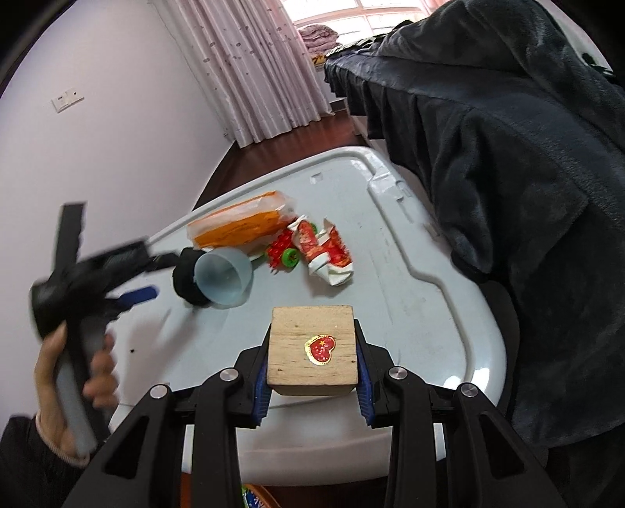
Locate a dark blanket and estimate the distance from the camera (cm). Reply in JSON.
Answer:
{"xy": [508, 175], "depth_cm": 11.7}

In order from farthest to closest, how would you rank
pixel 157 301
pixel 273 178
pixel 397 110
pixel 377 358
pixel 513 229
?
pixel 273 178, pixel 157 301, pixel 397 110, pixel 513 229, pixel 377 358

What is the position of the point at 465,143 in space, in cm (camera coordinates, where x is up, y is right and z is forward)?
(9.7, 11.5, 13.9)

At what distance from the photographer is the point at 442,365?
149 mm

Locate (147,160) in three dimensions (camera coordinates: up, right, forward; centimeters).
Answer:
(52.9, -80.7, 85.6)

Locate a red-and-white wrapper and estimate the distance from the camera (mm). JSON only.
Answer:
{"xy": [325, 254], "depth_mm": 209}

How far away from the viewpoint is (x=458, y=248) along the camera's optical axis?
0.572 ft

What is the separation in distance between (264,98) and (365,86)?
152.0 centimetres

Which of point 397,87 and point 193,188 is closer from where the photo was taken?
point 397,87

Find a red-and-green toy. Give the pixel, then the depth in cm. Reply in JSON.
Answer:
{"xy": [284, 252], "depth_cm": 25.5}

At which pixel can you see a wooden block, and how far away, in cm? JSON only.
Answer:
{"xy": [312, 349], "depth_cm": 8.9}

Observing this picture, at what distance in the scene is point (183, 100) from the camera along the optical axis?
1123 mm

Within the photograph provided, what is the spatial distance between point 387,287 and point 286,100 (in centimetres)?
186.7

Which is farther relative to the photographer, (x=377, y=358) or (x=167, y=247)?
(x=167, y=247)

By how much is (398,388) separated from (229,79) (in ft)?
6.68

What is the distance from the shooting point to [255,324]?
0.765 feet

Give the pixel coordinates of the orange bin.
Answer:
(257, 498)

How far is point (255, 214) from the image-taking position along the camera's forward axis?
0.744 ft

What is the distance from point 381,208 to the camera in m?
0.27

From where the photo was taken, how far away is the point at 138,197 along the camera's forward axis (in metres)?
0.80

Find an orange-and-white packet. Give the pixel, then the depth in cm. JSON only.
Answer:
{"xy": [238, 224], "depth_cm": 23.0}

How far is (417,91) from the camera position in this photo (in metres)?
0.20

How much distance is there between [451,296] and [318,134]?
164.7 centimetres
